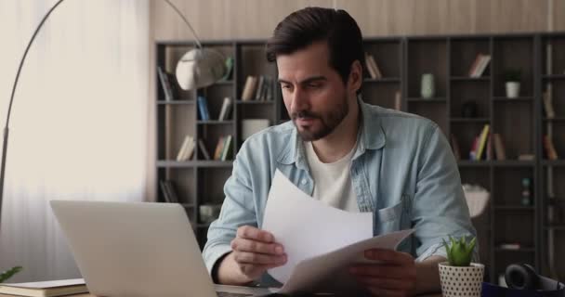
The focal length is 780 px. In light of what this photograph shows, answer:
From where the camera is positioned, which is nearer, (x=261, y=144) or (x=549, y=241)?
(x=261, y=144)

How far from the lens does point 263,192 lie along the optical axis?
2.11m

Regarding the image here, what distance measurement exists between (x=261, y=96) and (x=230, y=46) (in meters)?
0.56

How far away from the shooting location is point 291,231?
160 centimetres

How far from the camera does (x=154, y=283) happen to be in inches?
60.7

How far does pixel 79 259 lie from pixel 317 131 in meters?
0.71

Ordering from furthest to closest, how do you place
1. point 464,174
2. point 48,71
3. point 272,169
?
point 464,174 → point 48,71 → point 272,169

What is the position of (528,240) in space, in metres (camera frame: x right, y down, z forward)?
(1.97, 0.74, 6.24)

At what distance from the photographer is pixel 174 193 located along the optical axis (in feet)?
21.8

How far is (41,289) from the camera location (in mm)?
1686

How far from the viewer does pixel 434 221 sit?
193 cm

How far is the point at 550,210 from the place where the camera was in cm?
612

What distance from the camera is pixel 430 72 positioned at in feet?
20.9

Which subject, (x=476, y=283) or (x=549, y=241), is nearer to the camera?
(x=476, y=283)

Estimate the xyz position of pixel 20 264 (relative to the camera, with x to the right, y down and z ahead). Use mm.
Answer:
(-1747, 773, 5191)

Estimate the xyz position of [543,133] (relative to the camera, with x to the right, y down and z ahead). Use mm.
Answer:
(2090, -123, 6234)

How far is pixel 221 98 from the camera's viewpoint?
668 centimetres

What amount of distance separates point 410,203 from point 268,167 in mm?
399

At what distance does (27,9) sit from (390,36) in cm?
274

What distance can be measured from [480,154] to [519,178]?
45 cm

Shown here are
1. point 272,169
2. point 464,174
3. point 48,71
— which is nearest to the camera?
point 272,169

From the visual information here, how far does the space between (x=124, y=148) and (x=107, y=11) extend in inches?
43.0
